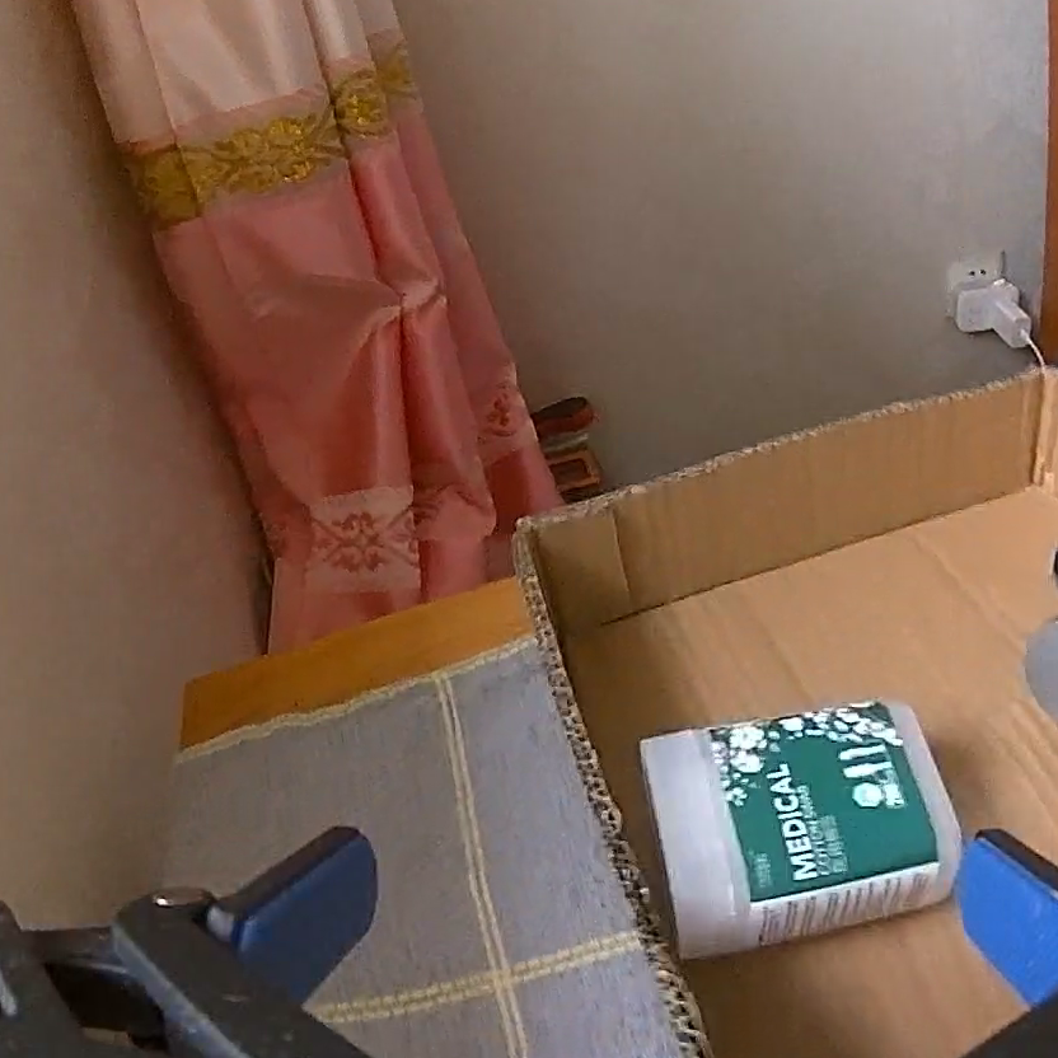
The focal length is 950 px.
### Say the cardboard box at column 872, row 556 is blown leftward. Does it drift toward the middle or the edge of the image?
The middle.

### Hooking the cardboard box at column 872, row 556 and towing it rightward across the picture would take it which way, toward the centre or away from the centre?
Away from the centre.

